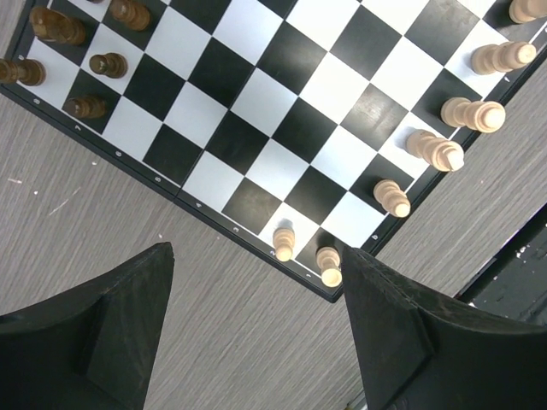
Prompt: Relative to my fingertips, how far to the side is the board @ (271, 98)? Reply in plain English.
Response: The lateral offset of the board @ (271, 98) from the gripper fingertips is 0.9 centimeters right.

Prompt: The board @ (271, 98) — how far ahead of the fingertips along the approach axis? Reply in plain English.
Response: The approach-axis offset between the TCP and the board @ (271, 98) is 12.2 centimeters.

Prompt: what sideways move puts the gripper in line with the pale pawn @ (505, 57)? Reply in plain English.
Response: Relative to the jaws, the side-to-side position of the pale pawn @ (505, 57) is 12.9 centimeters right.

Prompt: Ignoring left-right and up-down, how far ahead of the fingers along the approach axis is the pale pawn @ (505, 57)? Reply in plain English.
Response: The approach depth from the fingertips to the pale pawn @ (505, 57) is about 9.7 centimeters.

